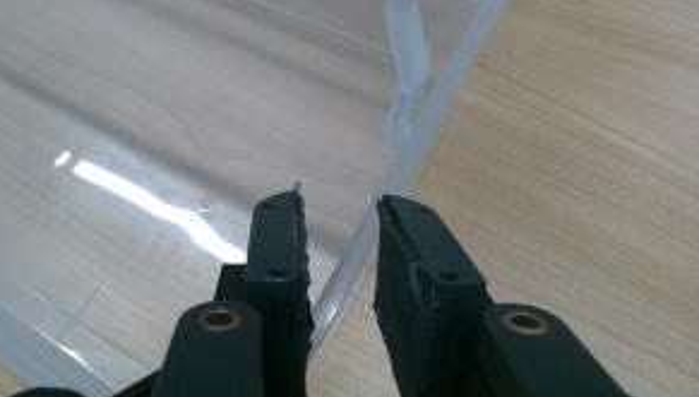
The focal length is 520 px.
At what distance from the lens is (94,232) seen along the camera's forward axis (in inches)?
8.30

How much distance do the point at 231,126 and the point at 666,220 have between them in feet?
0.607

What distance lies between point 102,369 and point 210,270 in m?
0.055

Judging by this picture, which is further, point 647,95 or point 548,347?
point 647,95

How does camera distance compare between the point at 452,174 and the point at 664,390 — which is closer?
the point at 664,390

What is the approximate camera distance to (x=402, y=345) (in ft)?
0.289

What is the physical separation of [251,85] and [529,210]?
13.5cm

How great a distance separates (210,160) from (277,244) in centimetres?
15.0

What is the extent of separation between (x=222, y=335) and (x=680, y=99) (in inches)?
9.82

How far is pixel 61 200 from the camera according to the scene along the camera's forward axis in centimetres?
21.6

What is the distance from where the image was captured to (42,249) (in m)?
0.207

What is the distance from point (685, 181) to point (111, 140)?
0.248m

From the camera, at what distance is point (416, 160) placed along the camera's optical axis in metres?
0.228

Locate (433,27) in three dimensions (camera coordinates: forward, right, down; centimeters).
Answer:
(26.2, 4.0, -8.4)

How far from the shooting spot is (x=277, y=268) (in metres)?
0.081

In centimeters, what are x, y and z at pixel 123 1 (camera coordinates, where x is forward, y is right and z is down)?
(26.7, -12.1, -10.5)

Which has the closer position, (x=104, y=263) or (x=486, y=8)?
(x=104, y=263)

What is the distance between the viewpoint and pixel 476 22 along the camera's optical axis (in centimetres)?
25.8

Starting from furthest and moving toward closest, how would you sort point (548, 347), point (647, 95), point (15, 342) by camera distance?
point (647, 95)
point (15, 342)
point (548, 347)

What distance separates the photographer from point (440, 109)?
23.9cm

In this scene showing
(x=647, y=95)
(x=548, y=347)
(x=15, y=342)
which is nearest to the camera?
(x=548, y=347)

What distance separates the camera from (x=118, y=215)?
0.703ft

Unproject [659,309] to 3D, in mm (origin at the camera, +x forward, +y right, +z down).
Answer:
(206, 114, 41)
